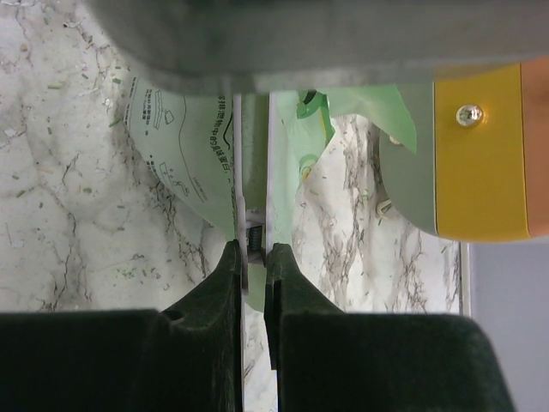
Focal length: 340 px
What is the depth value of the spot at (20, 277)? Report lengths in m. 0.246 m
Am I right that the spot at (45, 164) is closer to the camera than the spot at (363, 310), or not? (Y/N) Y
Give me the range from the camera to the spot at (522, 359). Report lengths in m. 0.463 m
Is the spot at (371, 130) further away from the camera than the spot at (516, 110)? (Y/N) Y
